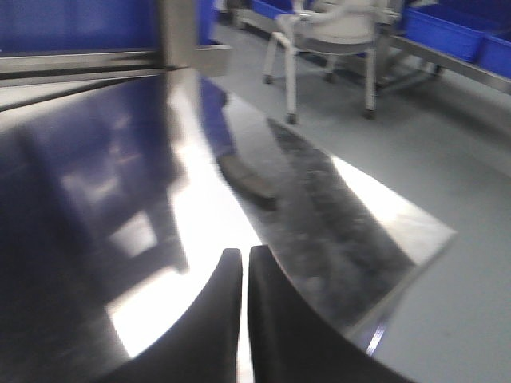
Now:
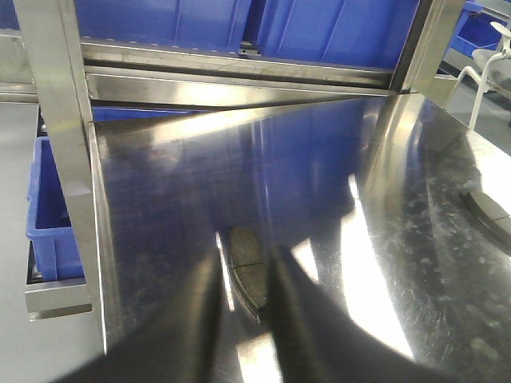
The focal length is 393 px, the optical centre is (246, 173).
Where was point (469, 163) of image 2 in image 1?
[226, 128]
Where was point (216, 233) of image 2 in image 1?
out of view
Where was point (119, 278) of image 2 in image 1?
out of view
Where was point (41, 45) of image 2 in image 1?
out of view
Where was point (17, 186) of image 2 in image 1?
out of view
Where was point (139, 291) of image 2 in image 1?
out of view
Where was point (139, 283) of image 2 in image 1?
out of view
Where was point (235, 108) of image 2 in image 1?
out of view
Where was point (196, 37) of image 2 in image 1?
out of view
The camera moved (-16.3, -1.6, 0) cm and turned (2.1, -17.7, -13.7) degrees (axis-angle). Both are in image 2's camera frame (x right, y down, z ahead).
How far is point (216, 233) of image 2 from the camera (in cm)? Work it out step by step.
In image 1: out of view, so can't triangulate
Depth ≈ 43.1 cm
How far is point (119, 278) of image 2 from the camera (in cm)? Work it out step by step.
In image 1: out of view, so can't triangulate
Depth ≈ 37.3 cm
